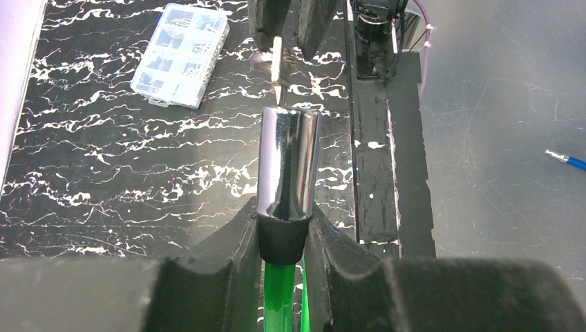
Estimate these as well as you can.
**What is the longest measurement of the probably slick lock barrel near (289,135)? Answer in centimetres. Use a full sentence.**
The length of the probably slick lock barrel near (289,135) is about 5.6 cm.

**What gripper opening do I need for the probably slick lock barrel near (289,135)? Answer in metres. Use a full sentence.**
The width across the probably slick lock barrel near (289,135) works out to 0.020 m.

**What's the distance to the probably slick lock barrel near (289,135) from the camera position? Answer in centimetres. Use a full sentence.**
The probably slick lock barrel near (289,135) appears at a camera distance of 10.1 cm.

